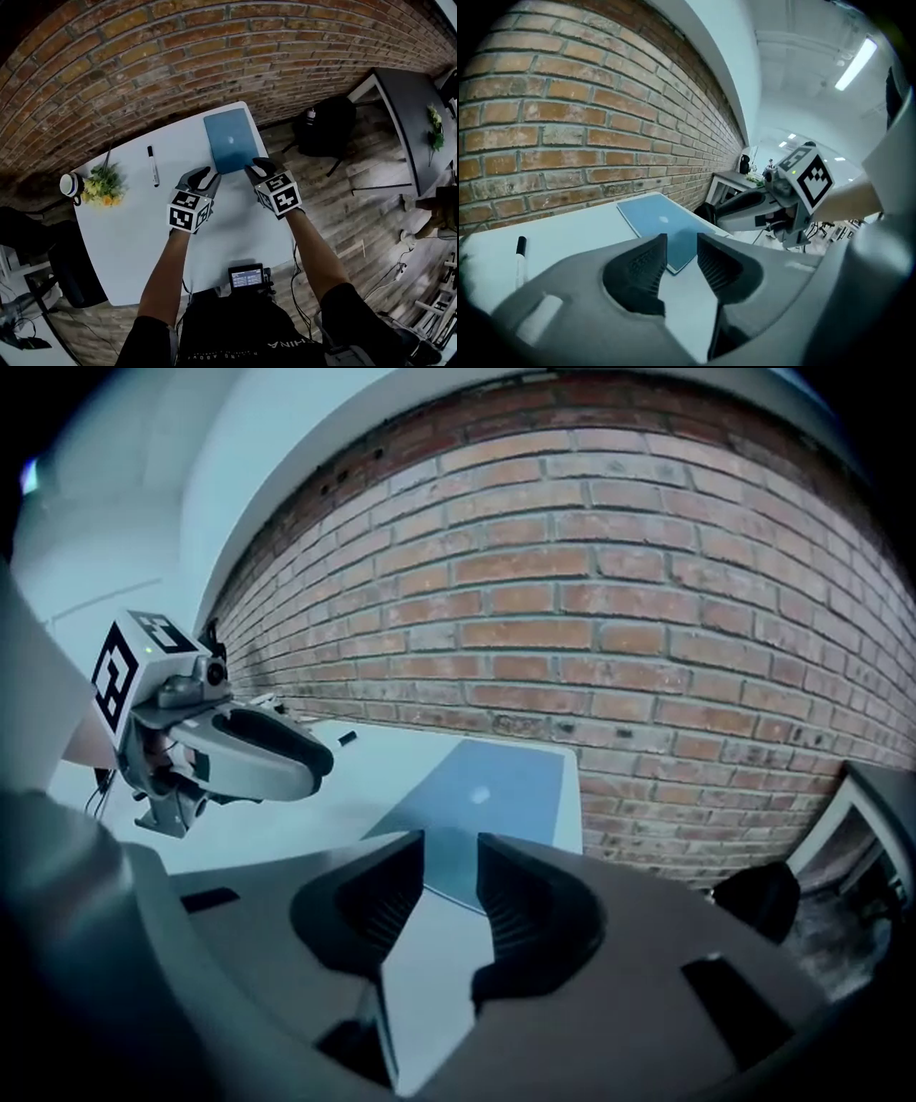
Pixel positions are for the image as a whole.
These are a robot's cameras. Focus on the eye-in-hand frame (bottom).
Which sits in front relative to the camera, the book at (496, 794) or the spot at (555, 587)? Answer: The book at (496, 794).
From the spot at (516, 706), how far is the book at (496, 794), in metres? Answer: ~0.231 metres.
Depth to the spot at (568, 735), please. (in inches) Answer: ~15.5 inches.
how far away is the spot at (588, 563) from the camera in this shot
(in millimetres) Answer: ~257 millimetres.
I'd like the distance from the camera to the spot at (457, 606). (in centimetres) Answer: ~37.8 centimetres.
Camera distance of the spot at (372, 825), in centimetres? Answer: ~20.9 centimetres.
